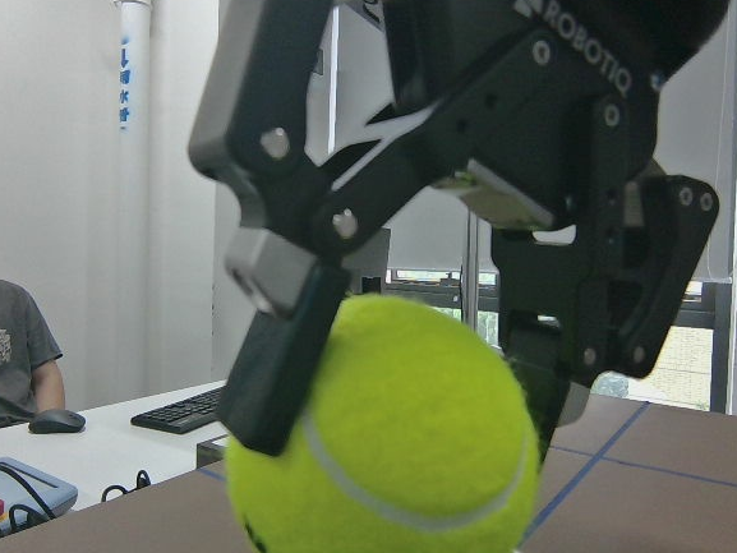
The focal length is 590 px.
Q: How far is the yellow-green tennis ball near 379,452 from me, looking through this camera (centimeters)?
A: approx. 12.1 cm
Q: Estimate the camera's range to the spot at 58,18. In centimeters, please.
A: approx. 246.3 cm
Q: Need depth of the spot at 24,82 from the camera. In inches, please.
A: approx. 93.3 in
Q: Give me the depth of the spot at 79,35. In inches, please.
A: approx. 100.1 in
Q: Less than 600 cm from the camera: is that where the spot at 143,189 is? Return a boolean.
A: true
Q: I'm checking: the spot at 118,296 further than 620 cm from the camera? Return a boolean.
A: false
